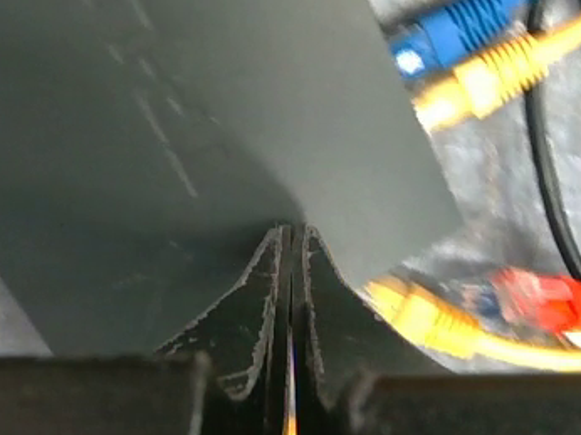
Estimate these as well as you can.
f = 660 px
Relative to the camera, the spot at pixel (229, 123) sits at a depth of 14.3 centimeters.
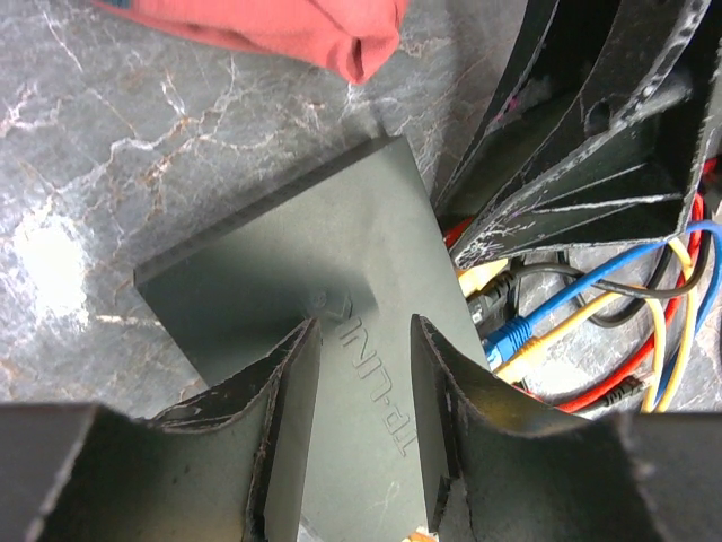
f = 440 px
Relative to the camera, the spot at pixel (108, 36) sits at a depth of 12.8 centimeters.
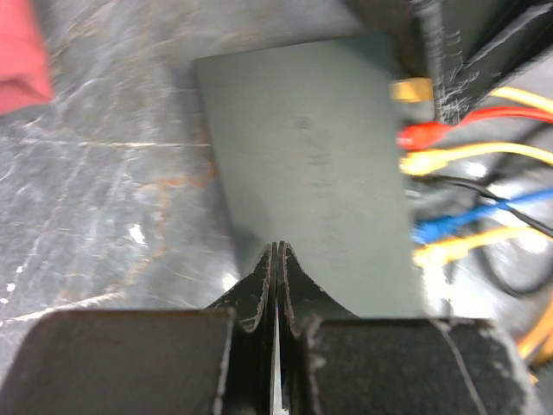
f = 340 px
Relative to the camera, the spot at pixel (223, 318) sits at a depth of 3.4 centimeters.
